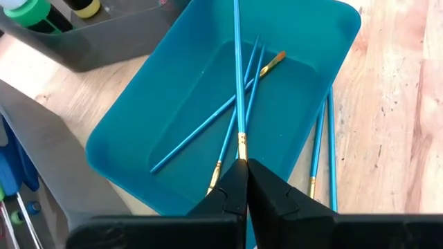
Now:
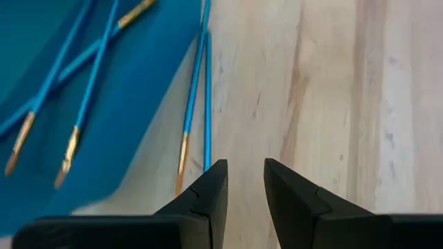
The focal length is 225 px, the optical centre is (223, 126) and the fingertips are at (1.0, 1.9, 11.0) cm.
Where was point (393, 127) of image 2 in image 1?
out of view
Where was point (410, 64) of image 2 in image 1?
out of view
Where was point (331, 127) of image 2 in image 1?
out of view
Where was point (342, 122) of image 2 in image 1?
out of view
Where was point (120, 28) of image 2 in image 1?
[260, 77]
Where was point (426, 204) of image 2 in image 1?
out of view
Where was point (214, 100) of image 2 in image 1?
[337, 148]
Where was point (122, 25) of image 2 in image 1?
[262, 75]
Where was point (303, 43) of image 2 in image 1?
[425, 100]
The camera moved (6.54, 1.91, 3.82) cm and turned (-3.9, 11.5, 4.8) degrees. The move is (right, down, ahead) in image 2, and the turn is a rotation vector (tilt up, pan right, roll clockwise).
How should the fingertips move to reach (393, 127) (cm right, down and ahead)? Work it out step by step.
Match in image 1: out of view, so can't triangulate
Depth ≈ 16.6 cm
Right of the camera ≈ 12.7 cm
Down from the camera ≈ 0.0 cm
Offset = (right, down, depth) − fingertips = (12.7, 0.0, 16.6) − (1.0, 1.9, 11.0) = (11.7, -1.9, 5.6) cm
Between the fingers? no
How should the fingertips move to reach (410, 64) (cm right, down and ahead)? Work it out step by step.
Match in image 1: out of view, so can't triangulate
Depth ≈ 18.1 cm
Right of the camera ≈ 15.2 cm
Down from the camera ≈ -5.1 cm
Offset = (right, down, depth) − fingertips = (15.2, -5.1, 18.1) − (1.0, 1.9, 11.0) = (14.2, -7.0, 7.1) cm
Between the fingers? no
